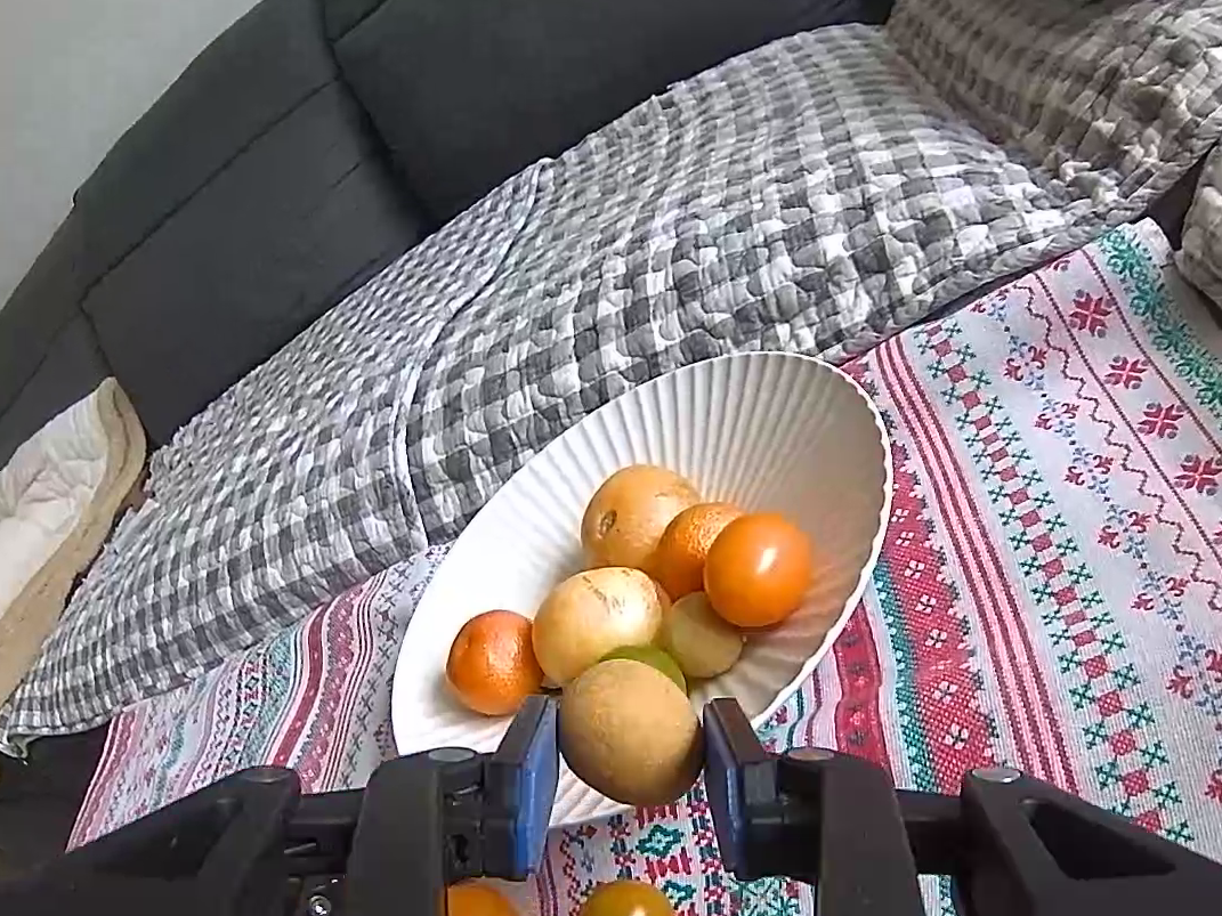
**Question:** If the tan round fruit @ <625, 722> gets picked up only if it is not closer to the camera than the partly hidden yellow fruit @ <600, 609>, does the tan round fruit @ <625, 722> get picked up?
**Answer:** no

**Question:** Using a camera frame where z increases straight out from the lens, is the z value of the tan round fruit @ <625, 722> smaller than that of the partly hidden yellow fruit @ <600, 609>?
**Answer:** yes

